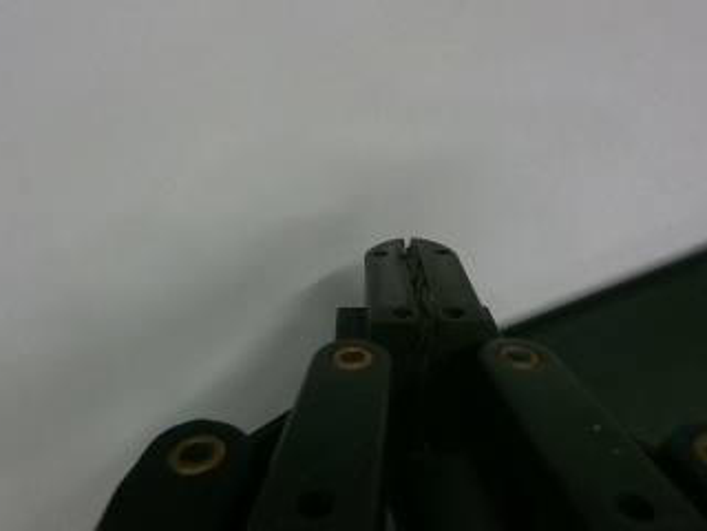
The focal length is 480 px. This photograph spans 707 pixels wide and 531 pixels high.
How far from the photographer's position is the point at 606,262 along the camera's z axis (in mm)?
119

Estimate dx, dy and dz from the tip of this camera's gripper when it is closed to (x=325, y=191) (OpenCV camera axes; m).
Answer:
(-0.020, -0.026, 0.014)

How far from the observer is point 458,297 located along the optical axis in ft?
0.264

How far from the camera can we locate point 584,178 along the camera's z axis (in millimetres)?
130

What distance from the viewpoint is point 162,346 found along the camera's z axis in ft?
0.353

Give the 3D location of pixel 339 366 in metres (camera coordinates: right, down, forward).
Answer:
(-0.002, 0.014, 0.067)

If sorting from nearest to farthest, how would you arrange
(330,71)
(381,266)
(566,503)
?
(566,503), (381,266), (330,71)

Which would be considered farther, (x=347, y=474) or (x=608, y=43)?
(x=608, y=43)

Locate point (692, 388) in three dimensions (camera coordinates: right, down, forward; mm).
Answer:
(68, 24, 94)

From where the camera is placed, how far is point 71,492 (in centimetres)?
9.5

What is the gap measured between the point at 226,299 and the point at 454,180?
0.067m

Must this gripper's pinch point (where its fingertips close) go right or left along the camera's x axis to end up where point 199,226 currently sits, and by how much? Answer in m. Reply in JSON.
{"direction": "left", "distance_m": 0.051}

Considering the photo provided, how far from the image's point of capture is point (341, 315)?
0.090m

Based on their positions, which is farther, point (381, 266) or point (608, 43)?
point (608, 43)

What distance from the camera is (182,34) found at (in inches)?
5.93

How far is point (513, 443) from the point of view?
59mm

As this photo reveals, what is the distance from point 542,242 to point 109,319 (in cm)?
10.6

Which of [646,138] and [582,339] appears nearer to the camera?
[582,339]

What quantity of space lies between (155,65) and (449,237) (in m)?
0.102

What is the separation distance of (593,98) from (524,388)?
0.380ft

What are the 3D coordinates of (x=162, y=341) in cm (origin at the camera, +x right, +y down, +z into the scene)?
(-4.3, 1.7, 10.8)

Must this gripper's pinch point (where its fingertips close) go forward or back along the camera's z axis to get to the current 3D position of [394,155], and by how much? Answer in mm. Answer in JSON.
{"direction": "forward", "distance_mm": 20}

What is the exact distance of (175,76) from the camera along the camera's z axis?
0.469 feet

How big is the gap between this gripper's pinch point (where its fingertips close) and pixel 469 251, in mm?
21

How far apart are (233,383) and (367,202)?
56 millimetres

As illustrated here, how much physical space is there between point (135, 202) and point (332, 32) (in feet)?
0.268

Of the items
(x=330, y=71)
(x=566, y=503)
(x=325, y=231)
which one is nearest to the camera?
(x=566, y=503)
